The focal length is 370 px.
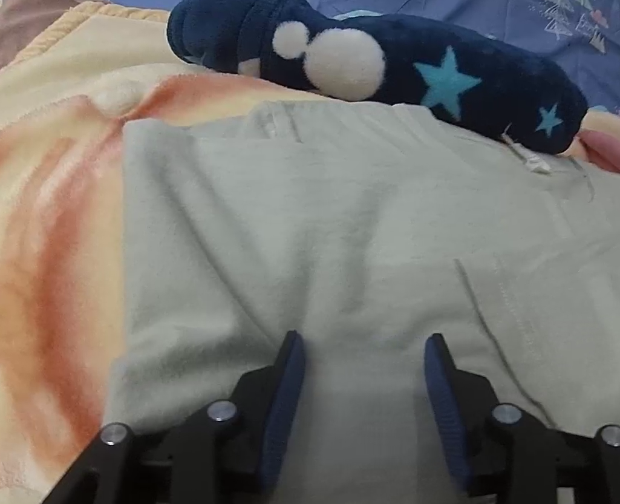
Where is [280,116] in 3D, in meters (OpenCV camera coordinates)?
(-0.018, -0.074, 0.195)

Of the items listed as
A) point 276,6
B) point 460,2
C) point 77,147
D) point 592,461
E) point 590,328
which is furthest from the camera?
point 460,2

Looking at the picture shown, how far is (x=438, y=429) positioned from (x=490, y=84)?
10.08 inches

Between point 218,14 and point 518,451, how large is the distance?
32.2cm

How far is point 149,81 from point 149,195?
4.68 inches

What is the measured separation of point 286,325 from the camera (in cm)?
12.3

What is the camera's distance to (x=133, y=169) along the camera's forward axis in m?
0.14

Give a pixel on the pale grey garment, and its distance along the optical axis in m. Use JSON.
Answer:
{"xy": [362, 239], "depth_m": 0.150}

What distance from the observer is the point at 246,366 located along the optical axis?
4.30 inches

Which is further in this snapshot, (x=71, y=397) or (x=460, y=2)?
(x=460, y=2)

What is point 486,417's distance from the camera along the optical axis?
2.99 inches

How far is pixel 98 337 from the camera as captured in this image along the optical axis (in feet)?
0.34

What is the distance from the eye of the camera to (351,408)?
10.9cm

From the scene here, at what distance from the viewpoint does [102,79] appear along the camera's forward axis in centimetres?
20.7

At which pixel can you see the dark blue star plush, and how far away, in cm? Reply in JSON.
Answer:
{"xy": [422, 64], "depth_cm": 24.5}

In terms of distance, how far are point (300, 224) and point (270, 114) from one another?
0.270 ft

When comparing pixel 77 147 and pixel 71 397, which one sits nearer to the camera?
pixel 71 397

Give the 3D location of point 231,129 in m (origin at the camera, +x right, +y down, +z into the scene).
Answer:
(-0.042, -0.064, 0.186)

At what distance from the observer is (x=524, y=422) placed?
70 mm
